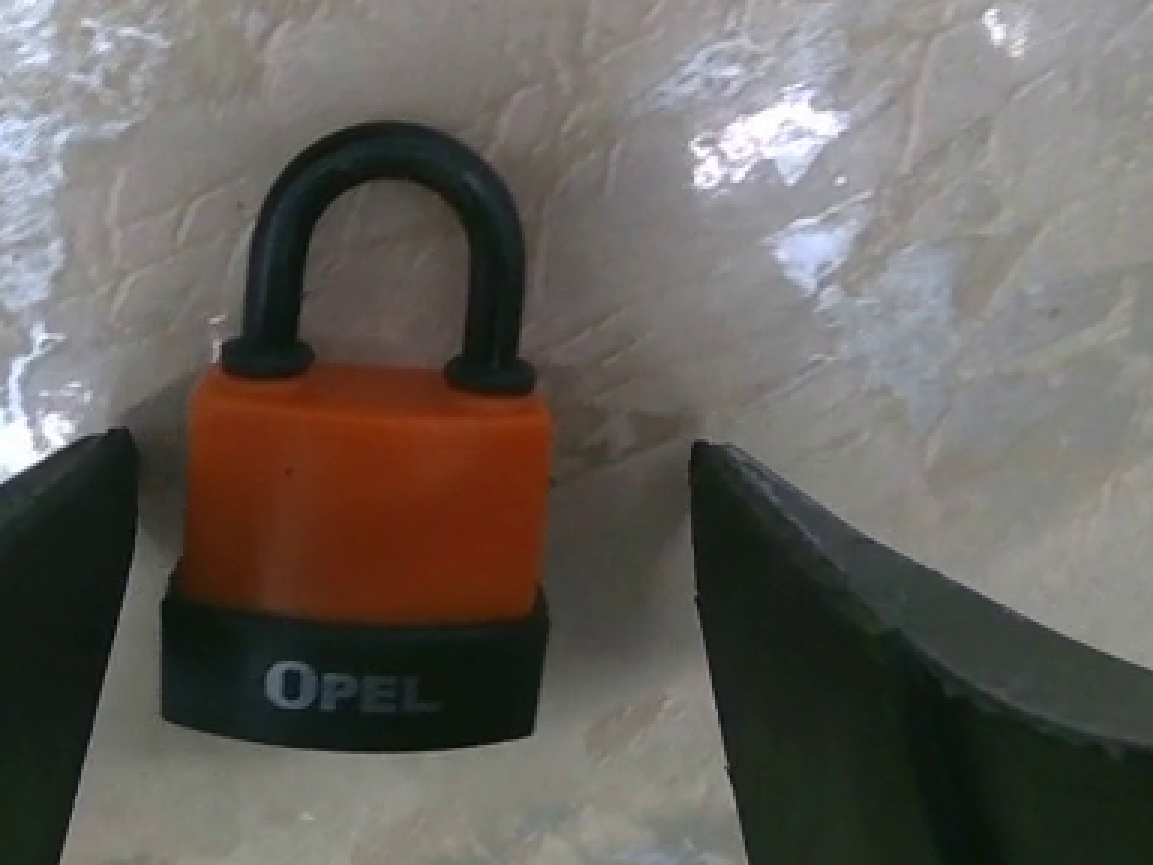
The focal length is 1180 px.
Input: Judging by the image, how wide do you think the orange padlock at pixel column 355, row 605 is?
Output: 1.6 inches
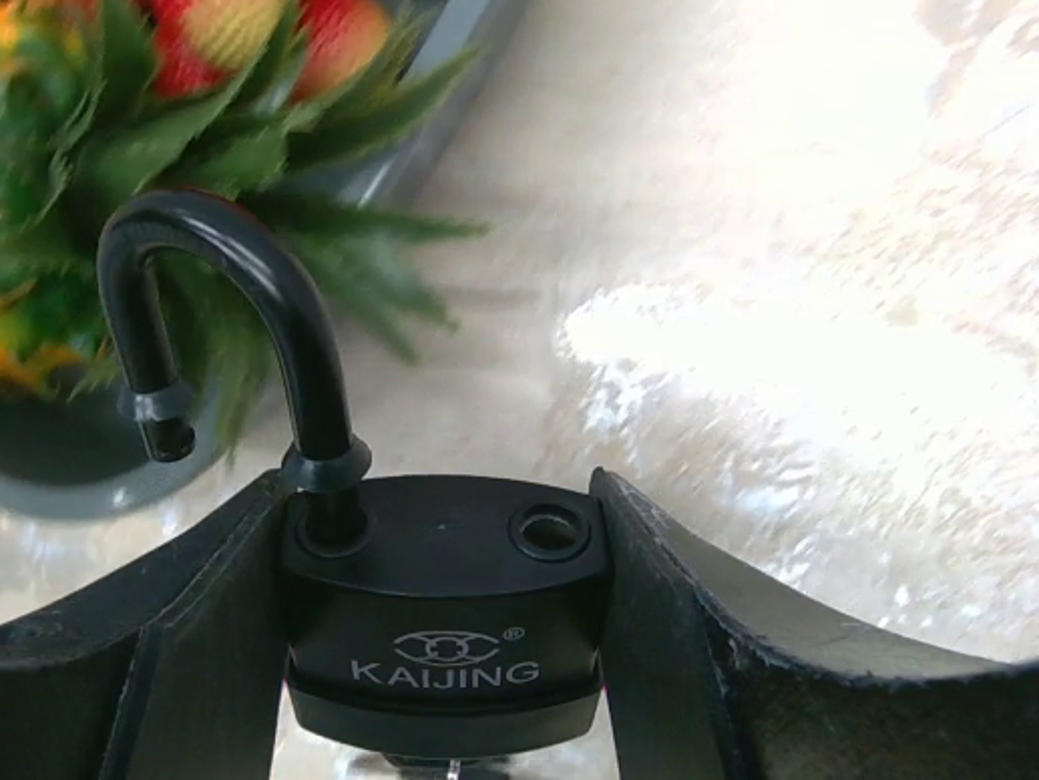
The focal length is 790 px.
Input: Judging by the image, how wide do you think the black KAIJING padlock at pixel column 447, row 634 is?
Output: 1.9 inches
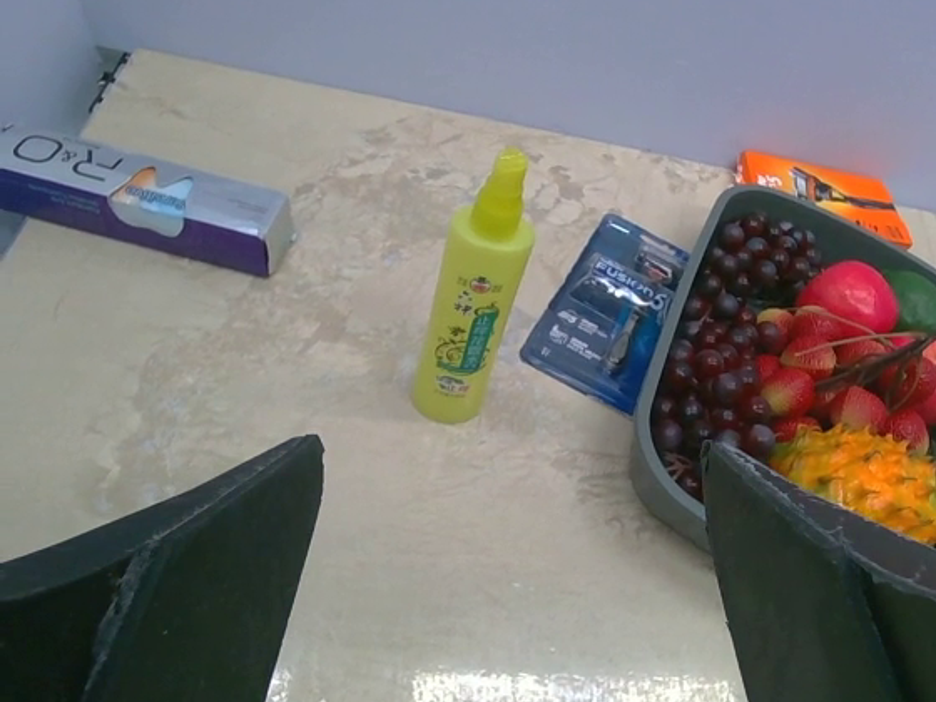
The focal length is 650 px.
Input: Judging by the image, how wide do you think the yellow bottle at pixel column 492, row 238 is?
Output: 1.6 inches
